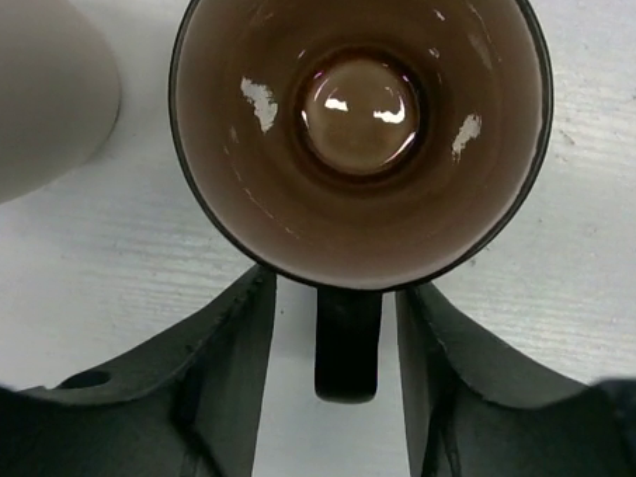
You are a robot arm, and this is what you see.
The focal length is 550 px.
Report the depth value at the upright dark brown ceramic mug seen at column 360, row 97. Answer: 14.9 cm
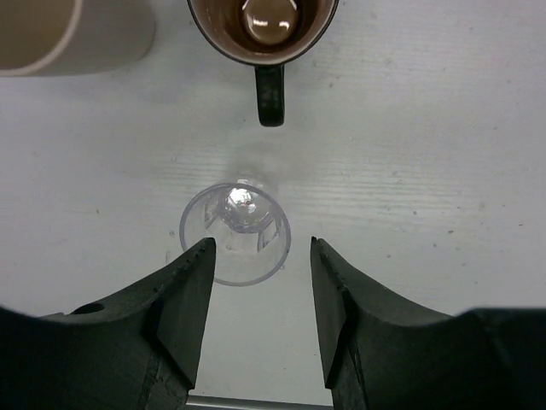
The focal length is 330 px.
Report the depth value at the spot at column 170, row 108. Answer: 23.6 cm
